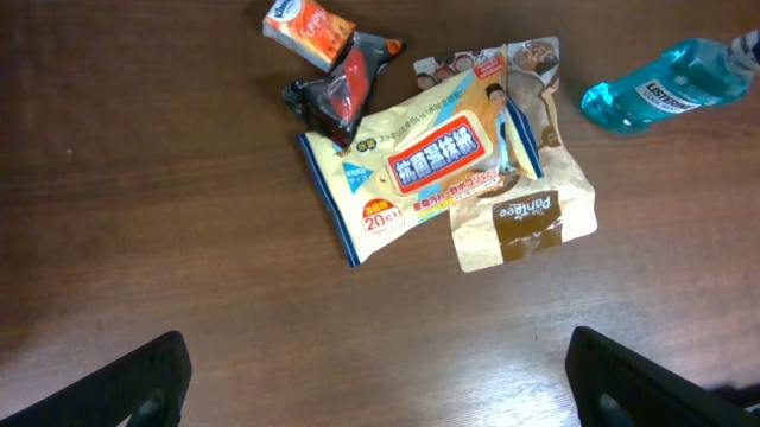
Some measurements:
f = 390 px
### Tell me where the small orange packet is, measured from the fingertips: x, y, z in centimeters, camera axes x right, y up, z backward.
(-6.2, 20.4, -26.3)

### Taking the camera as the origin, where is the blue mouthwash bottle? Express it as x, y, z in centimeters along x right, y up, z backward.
(27.8, 12.1, -33.1)

